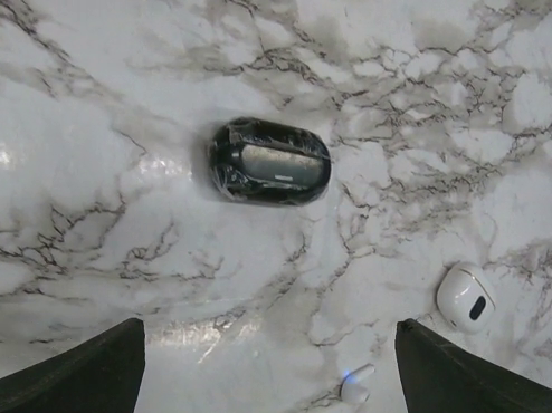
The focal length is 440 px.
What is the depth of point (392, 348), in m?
0.308
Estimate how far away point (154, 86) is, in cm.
20.0
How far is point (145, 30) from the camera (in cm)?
19.4
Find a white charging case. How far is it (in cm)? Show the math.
Position in the image: (466, 293)
Opposite edges: (446, 318), (486, 278)
Apparent size = sqrt((486 - 446)^2 + (318 - 278)^2) = 57 px
True size: about 4.2 cm
Distance = focal length * true size / apparent size = 440 * 4.2 / 57 = 32.4 cm
